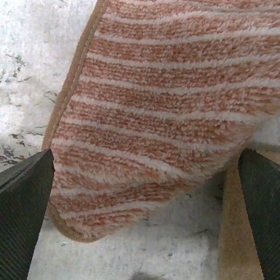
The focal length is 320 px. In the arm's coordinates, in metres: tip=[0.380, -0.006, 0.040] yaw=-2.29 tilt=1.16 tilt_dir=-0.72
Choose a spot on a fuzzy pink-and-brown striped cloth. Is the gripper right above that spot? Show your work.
Fuzzy pink-and-brown striped cloth: at (215, 70)
Where the gripper would land: (140, 164)
Error right in the picture ≈ 0.036 m
Error up in the picture ≈ 0.042 m
Picture right, in the arm's axes = (cos(yaw), sin(yaw)) = (cos(-2.29), sin(-2.29)) = (-0.659, -0.752)
Picture up, in the arm's axes = (-sin(yaw), cos(yaw)) = (0.752, -0.659)
Move = error right × picture right + error up × picture up = 0.036 × (-0.659, -0.752) + 0.042 × (0.752, -0.659) = (0.008, -0.055) m
Goal = tip + move = (0.380, -0.006) + (0.008, -0.055) = (0.388, -0.061) m
Length of the move = √(0.008² + (-0.055)²) = 0.056 m
Lined up (within 0.02 m)? 0.056 ≥ 0.02, so no
